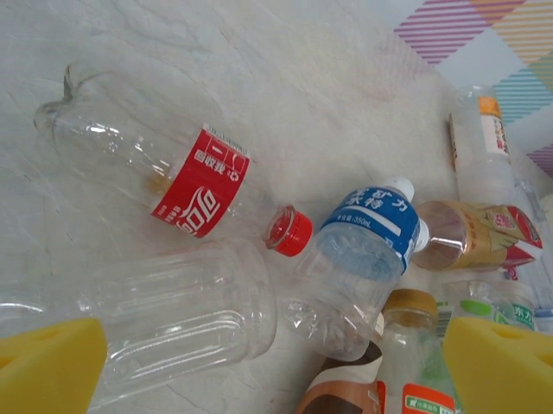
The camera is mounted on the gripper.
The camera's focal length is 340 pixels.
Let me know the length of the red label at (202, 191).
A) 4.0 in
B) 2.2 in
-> B)
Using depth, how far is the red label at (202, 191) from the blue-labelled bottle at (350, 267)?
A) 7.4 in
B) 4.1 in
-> B)
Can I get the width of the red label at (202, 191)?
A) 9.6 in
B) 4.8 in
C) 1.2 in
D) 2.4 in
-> C)
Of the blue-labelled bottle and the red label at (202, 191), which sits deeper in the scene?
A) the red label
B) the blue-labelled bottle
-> B)
